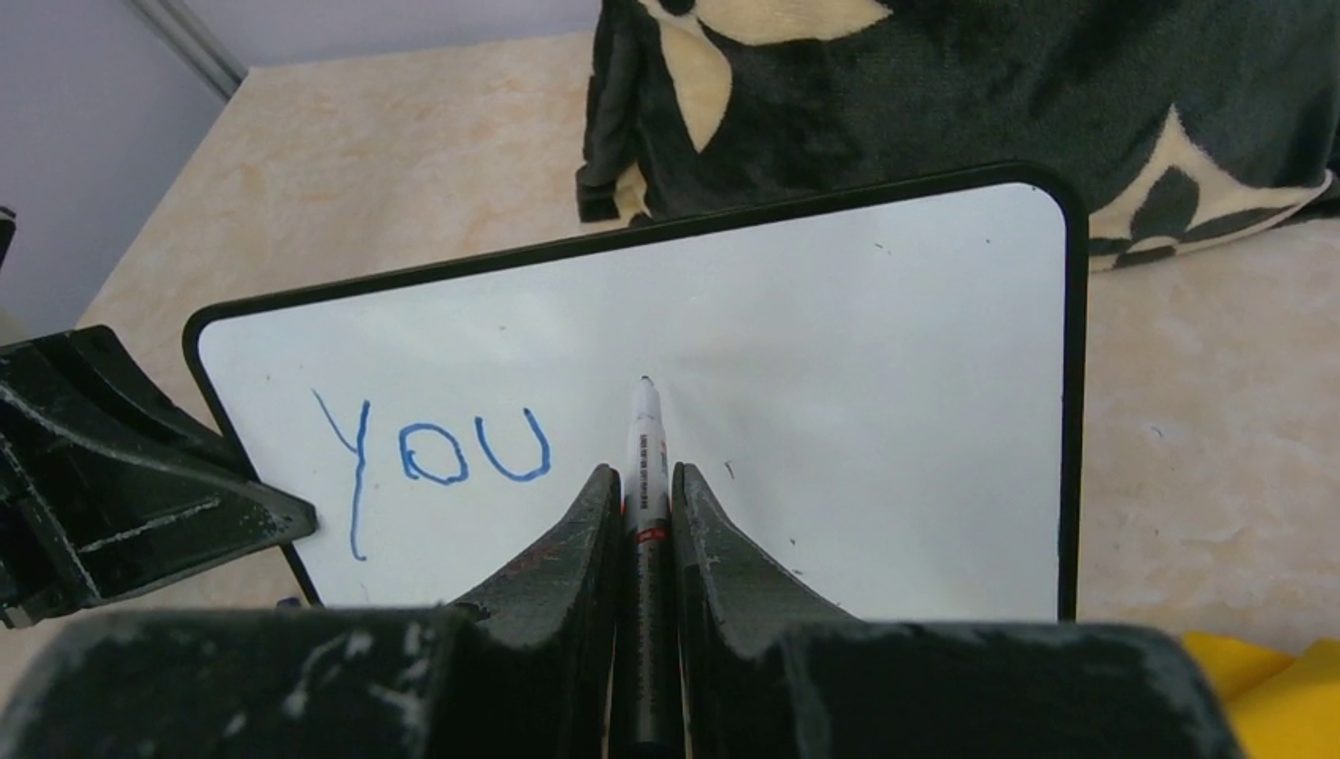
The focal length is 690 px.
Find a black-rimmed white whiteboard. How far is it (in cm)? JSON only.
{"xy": [849, 331], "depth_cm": 21.0}
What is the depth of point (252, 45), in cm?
69.9
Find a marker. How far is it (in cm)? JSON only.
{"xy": [648, 707], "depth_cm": 8.1}
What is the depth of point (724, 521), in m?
0.11
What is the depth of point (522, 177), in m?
0.52
